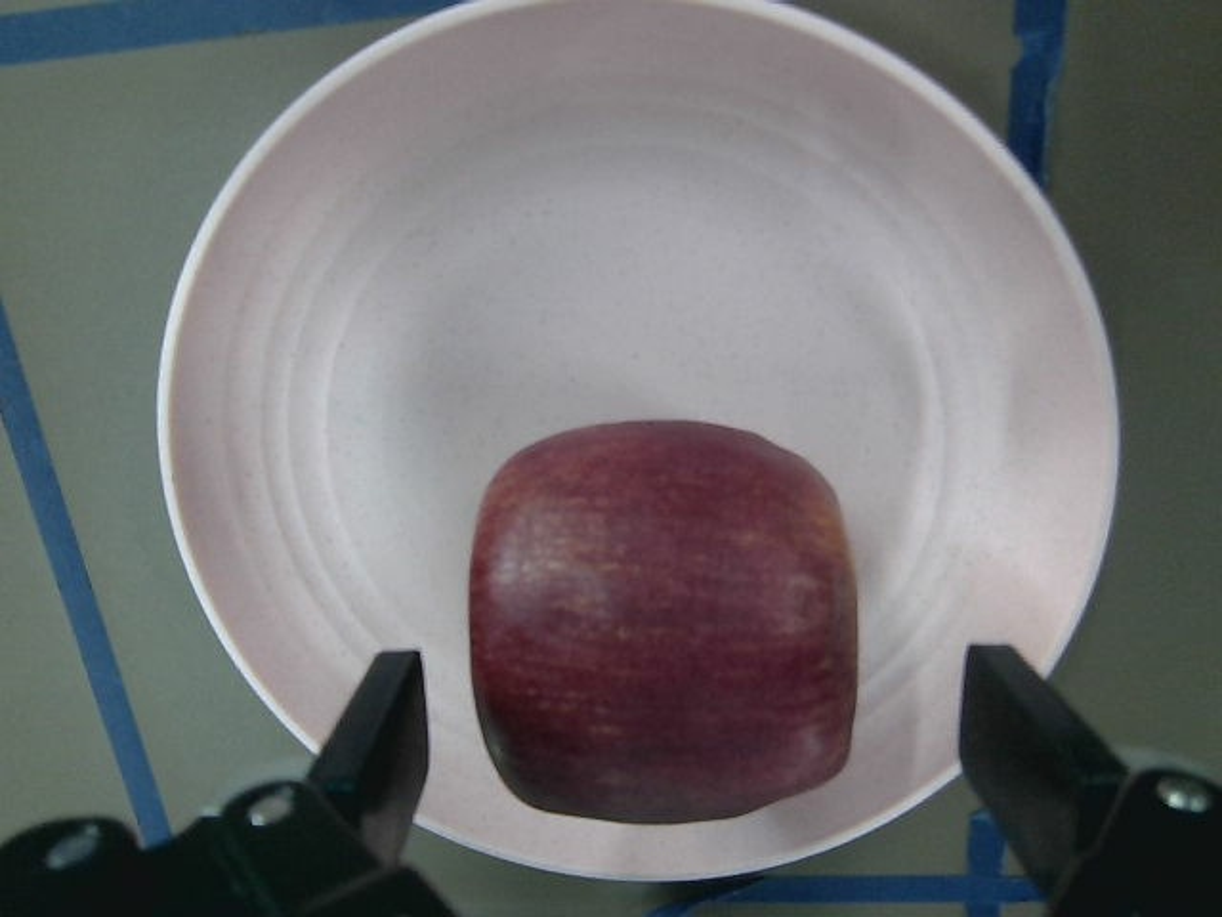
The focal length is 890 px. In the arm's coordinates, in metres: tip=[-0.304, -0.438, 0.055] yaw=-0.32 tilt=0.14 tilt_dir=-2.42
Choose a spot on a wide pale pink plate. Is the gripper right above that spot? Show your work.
Wide pale pink plate: pixel (537, 220)
Where the gripper would land: (691, 671)
Error right in the image: about -0.034 m
Error up in the image: about 0.074 m
Image right, in the arm's axes = (cos(yaw), sin(yaw)) = (cos(-0.32), sin(-0.32)) = (0.949, -0.315)
Image up, in the arm's axes = (-sin(yaw), cos(yaw)) = (0.315, 0.949)
Move = error right * image right + error up * image up = -0.034 * (0.949, -0.315) + 0.074 * (0.315, 0.949) = (-0.009, 0.081) m
Target = tip + move = (-0.304, -0.438) + (-0.009, 0.081) = (-0.313, -0.357) m
Length of the move = sqrt((-0.009)^2 + 0.081^2) = 0.081 m
Lined up (within 0.02 m)? 0.081 >= 0.02, so no
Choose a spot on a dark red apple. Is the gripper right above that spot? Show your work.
Dark red apple: pixel (663, 591)
Where the gripper would land: (691, 671)
Error right in the image: about -0.004 m
Error up in the image: about 0.023 m
Image right, in the arm's axes = (cos(yaw), sin(yaw)) = (cos(-0.32), sin(-0.32)) = (0.949, -0.315)
Image up, in the arm's axes = (-sin(yaw), cos(yaw)) = (0.315, 0.949)
Move = error right * image right + error up * image up = -0.004 * (0.949, -0.315) + 0.023 * (0.315, 0.949) = (0.003, 0.023) m
Target = tip + move = (-0.304, -0.438) + (0.003, 0.023) = (-0.301, -0.415) m
Length of the move = sqrt(0.003^2 + 0.023^2) = 0.023 m
Lined up (within 0.02 m)? 0.023 >= 0.02, so no
